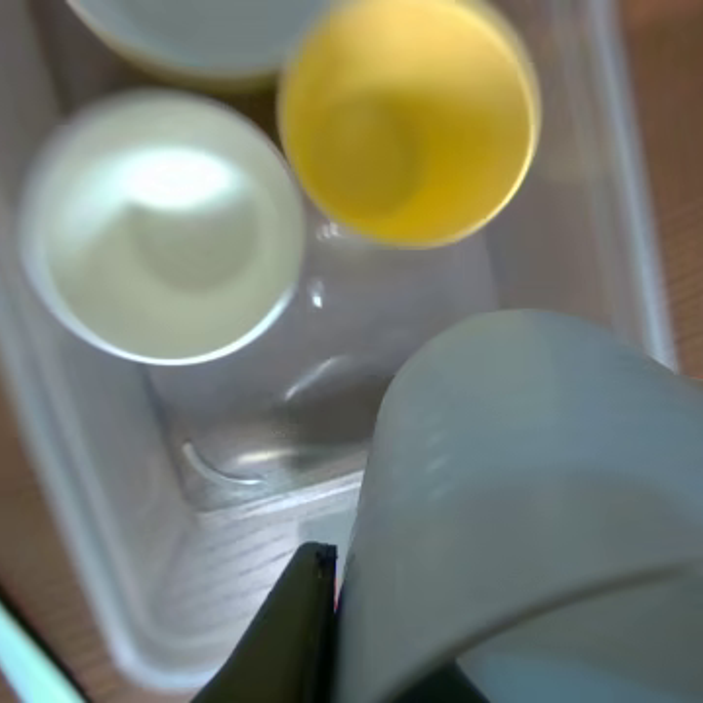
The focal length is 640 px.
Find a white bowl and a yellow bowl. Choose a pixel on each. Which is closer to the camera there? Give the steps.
White bowl: at (163, 204), depth ≈ 17.8 cm
Yellow bowl: at (397, 49), depth ≈ 20.4 cm
Depths: 17.8 < 20.4
Closer to the camera: white bowl
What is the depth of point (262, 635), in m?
0.068
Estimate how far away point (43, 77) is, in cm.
24.8
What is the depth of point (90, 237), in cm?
17.4
